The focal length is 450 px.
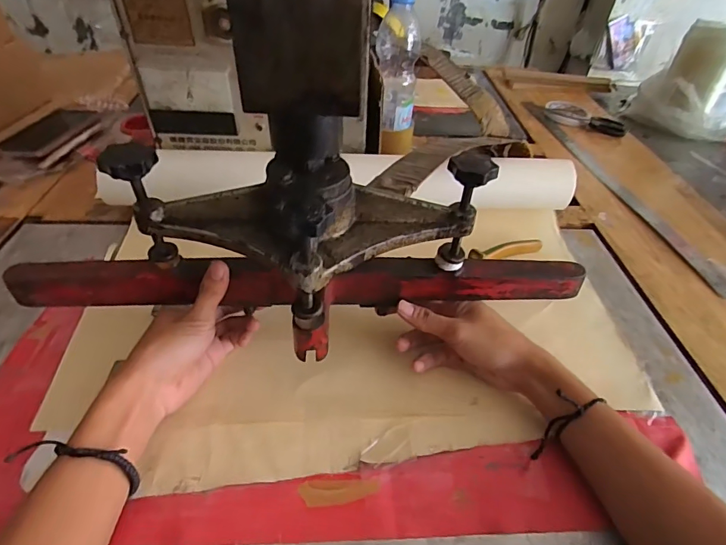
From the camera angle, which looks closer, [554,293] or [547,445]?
[547,445]

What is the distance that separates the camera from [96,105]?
0.825 meters

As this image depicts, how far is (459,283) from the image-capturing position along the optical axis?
0.390 metres

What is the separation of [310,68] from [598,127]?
0.842m

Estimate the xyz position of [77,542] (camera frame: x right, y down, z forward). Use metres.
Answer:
(-0.173, 0.164, 0.276)

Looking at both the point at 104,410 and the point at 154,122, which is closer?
the point at 104,410

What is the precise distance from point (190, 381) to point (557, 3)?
176.2 cm

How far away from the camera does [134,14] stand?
18.68 inches

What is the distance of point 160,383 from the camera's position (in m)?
0.349

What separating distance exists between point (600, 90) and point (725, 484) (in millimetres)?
1010

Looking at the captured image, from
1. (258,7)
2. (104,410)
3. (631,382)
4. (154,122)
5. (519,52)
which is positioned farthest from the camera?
(519,52)

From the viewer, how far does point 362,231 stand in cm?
34.0

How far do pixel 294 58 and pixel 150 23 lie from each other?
321 mm

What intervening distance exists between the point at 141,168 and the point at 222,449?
219mm

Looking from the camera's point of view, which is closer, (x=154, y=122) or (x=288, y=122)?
(x=288, y=122)

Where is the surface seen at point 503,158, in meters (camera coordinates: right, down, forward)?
(0.196, -0.158, 0.611)

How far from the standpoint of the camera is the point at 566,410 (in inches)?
13.36

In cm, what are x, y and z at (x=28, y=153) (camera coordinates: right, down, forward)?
(-49.8, -17.6, 69.8)

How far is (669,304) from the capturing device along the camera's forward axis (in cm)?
50.8

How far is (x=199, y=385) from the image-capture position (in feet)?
1.265

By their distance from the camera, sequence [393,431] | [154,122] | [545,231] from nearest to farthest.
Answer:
[393,431]
[154,122]
[545,231]

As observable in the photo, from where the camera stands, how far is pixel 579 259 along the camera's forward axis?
0.570m

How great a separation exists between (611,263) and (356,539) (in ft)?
1.481
